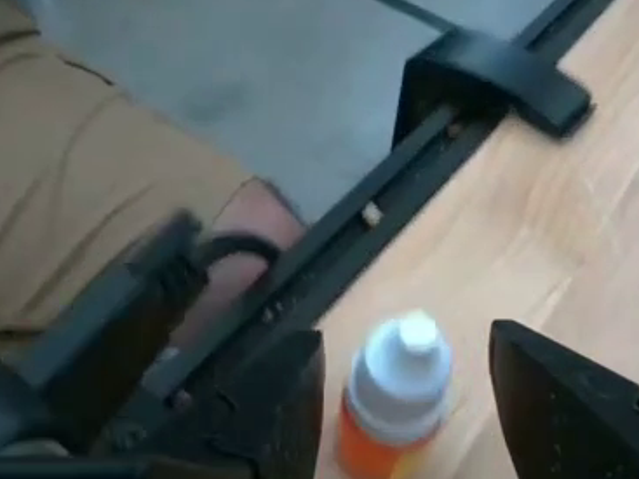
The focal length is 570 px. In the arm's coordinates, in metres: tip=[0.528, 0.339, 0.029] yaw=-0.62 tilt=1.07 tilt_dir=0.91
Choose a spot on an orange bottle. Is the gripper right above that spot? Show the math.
Orange bottle: at (392, 399)
Going straight down, the gripper lands at: (393, 395)
Error right in the image ≈ -0.005 m
Error up in the image ≈ -0.018 m
Image right, in the arm's axes = (cos(yaw), sin(yaw)) = (cos(-0.62), sin(-0.62)) = (0.814, -0.581)
Image up, in the arm's axes = (-sin(yaw), cos(yaw)) = (0.581, 0.814)
Move = error right × image right + error up × image up = -0.005 × (0.814, -0.581) + (-0.018) × (0.581, 0.814) = (-0.015, -0.012) m
New position = tip + move = (0.528, 0.339) + (-0.015, -0.012) = (0.513, 0.327) m
Distance to move = √((-0.015)² + (-0.012)²) = 0.019 m
Lined up (within 0.02 m)? 0.019 < 0.02, so yes
